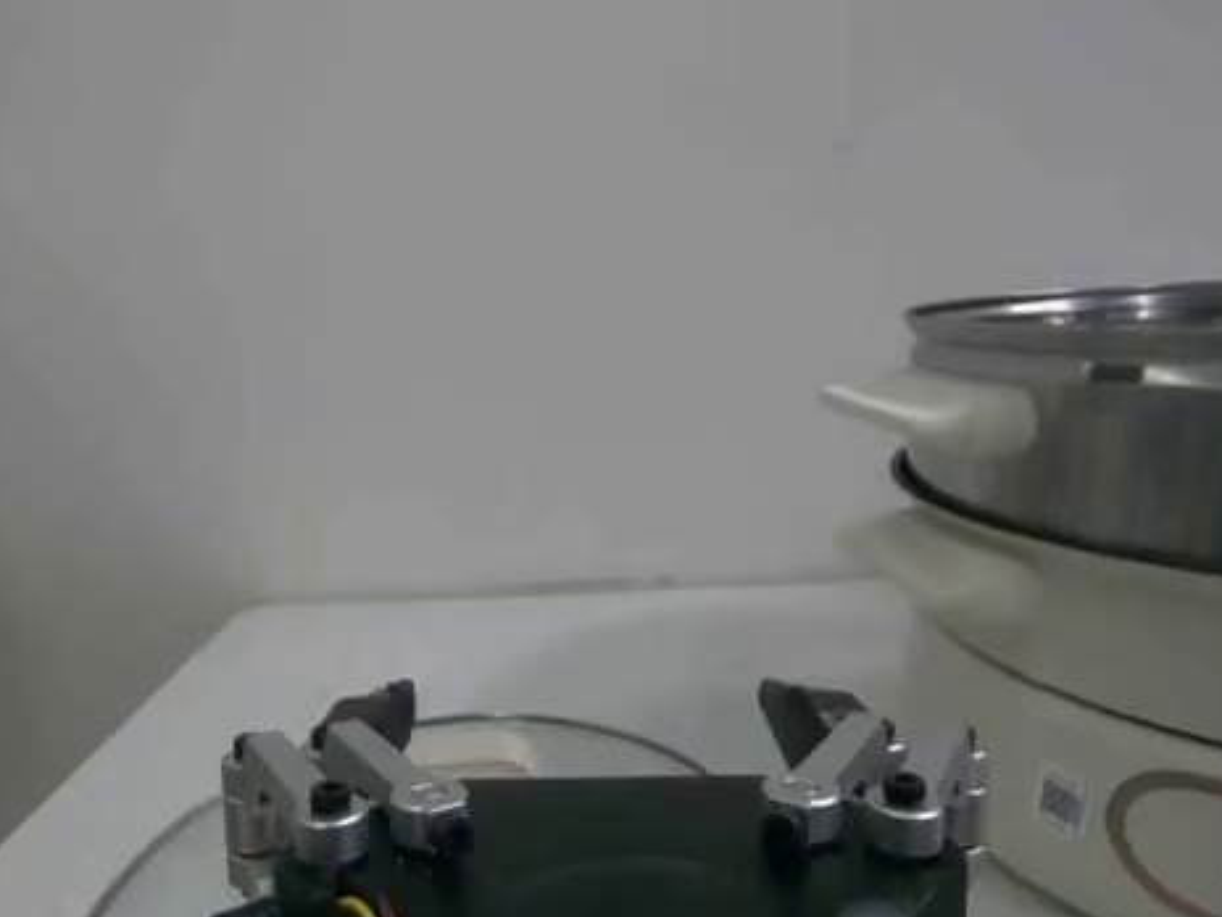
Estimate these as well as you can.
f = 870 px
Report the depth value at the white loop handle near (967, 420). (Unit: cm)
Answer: 30.1
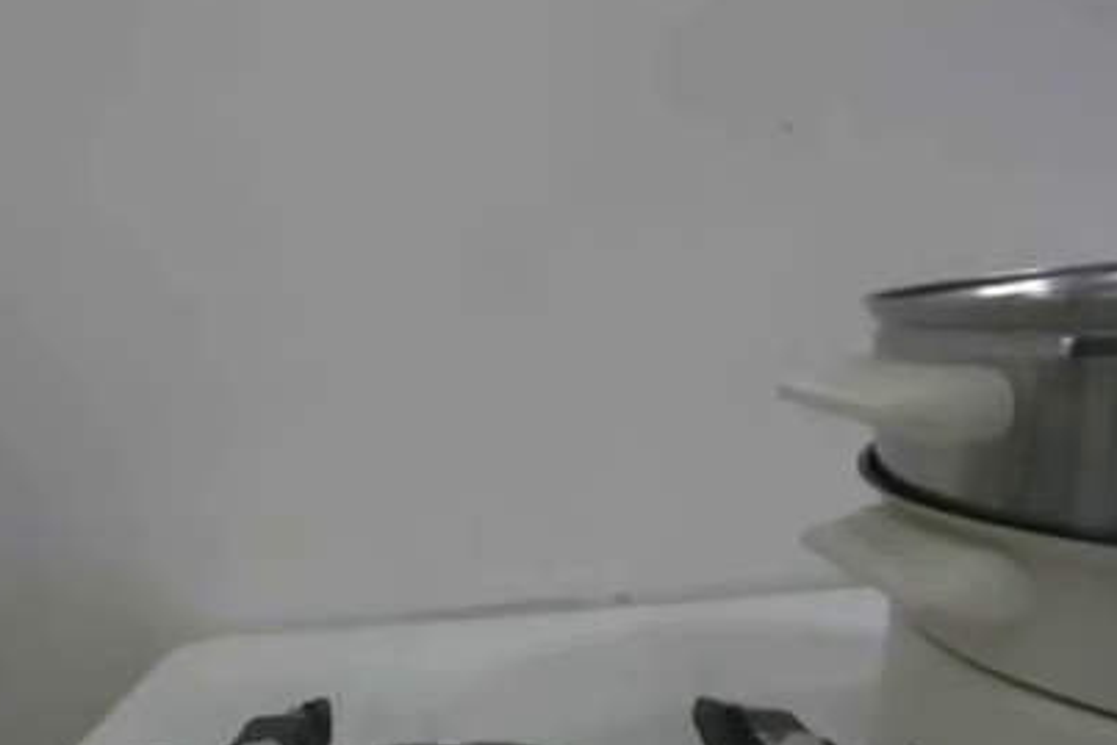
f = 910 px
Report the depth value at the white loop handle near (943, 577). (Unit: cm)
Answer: 30.6
